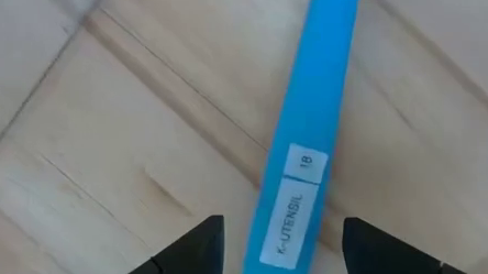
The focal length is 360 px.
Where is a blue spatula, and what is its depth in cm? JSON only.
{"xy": [305, 135], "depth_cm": 11.0}
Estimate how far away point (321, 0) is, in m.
0.105
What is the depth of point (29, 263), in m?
0.143
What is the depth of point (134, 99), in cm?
12.9
